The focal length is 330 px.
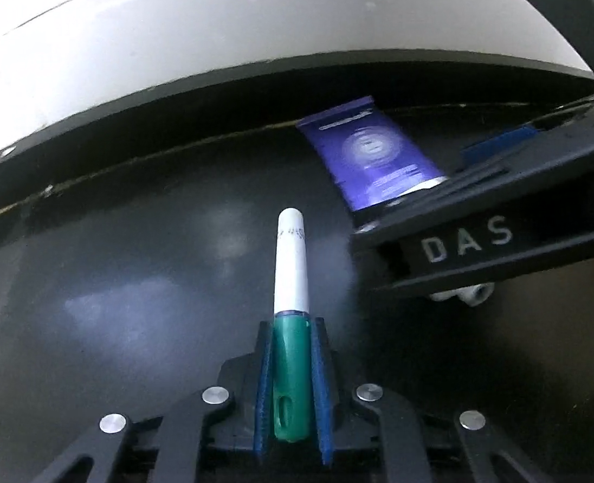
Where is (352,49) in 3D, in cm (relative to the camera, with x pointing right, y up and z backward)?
(3.8, 12.9, -19.6)

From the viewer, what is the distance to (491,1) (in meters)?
0.172

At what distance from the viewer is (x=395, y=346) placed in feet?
0.420

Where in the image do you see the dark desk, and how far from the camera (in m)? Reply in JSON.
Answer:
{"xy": [70, 320], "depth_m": 0.133}

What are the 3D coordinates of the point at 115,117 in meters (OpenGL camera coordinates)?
(-0.110, 0.076, -0.171)

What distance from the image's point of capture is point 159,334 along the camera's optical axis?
0.131m

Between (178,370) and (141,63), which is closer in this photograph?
(178,370)

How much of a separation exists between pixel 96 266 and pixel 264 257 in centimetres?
8.9

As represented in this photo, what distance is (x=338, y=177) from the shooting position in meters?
0.173

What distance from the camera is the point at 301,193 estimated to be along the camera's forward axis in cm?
17.6

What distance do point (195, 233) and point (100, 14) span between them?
14.0 cm

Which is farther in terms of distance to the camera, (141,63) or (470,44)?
(470,44)

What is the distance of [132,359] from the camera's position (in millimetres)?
124

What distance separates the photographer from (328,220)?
0.165 metres

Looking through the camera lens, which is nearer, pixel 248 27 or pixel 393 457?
pixel 393 457

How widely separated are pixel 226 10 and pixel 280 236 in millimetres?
134

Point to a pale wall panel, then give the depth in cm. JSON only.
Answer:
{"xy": [124, 38], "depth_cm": 14.7}

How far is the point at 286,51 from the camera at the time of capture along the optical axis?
0.187 m

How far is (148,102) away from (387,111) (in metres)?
0.160

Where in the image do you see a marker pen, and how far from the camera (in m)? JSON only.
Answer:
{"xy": [289, 315], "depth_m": 0.115}
